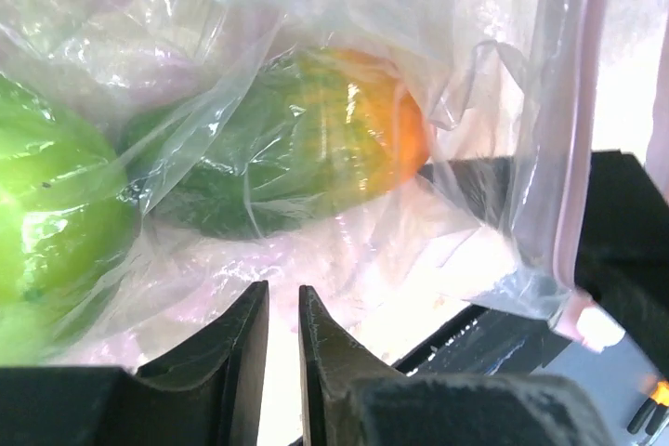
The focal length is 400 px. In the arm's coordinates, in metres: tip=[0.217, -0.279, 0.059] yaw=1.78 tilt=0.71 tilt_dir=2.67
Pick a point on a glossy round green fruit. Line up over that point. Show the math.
Glossy round green fruit: pixel (20, 213)
Going straight down, the gripper lands at: (238, 249)
Gap right in the image ≈ -0.076 m
Gap up in the image ≈ 0.036 m
Image right, in the arm's axes = (cos(yaw), sin(yaw)) = (cos(1.78), sin(1.78)) = (-0.208, 0.978)
Image up, in the arm's axes = (-sin(yaw), cos(yaw)) = (-0.978, -0.208)
Move = gap right · image right + gap up · image up = -0.076 · (-0.208, 0.978) + 0.036 · (-0.978, -0.208) = (-0.019, -0.082) m
Goal = tip + move = (0.217, -0.279) + (-0.019, -0.082) = (0.198, -0.361) m
Length of the move = √((-0.019)² + (-0.082)²) = 0.084 m
Lined up already (within 0.02 m)? 0.084 ≥ 0.02, so no
